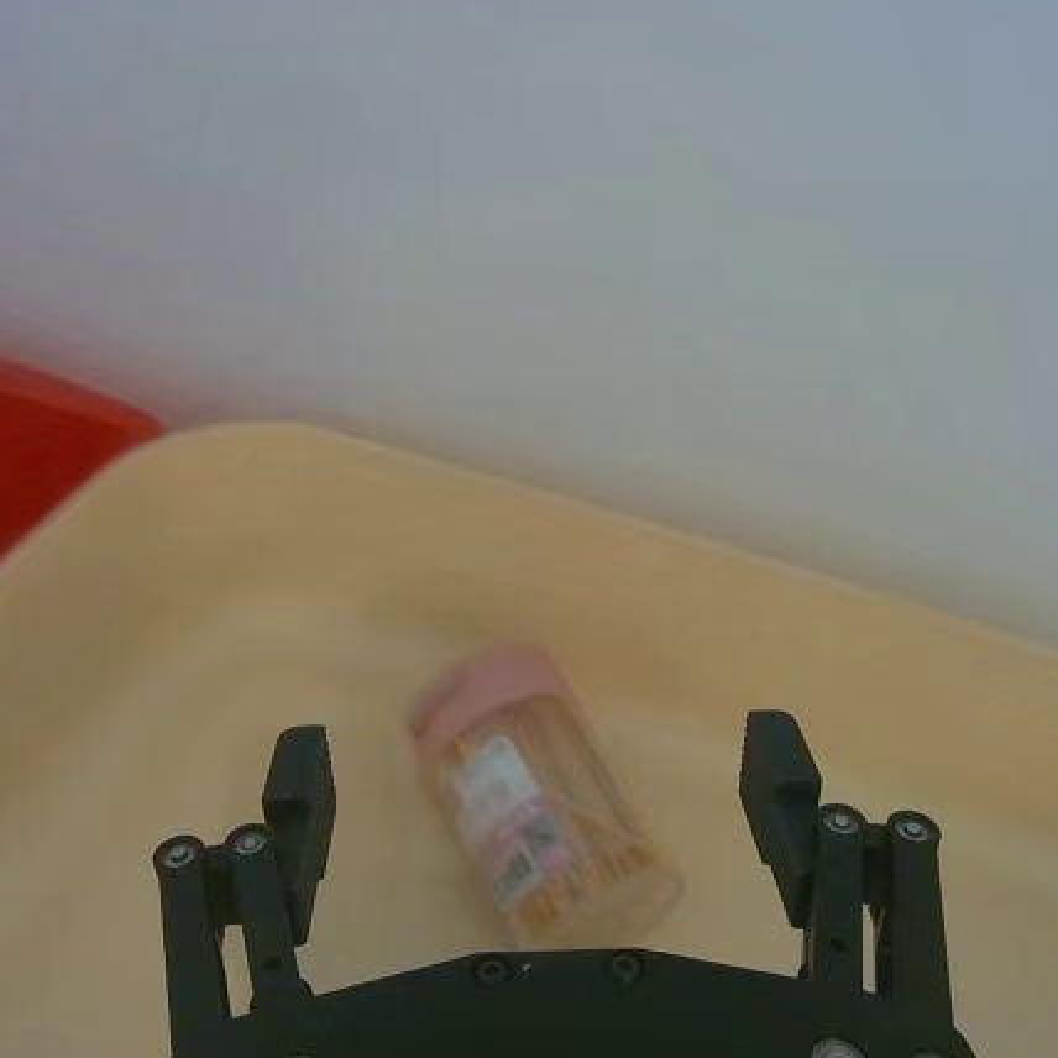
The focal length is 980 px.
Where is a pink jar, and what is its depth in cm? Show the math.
Location: (540, 829)
Edges: (460, 852), (608, 766)
Apparent span = √((608 - 460)² + (852 - 766)²) = 171 px
Physical span ≈ 4.6 cm
Depth = focal length × physical span / apparent span = 980 × 4.6 / 171 = 26.4 cm
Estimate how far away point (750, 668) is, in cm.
29.0
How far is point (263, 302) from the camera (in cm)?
31.5
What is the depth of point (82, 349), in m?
0.355
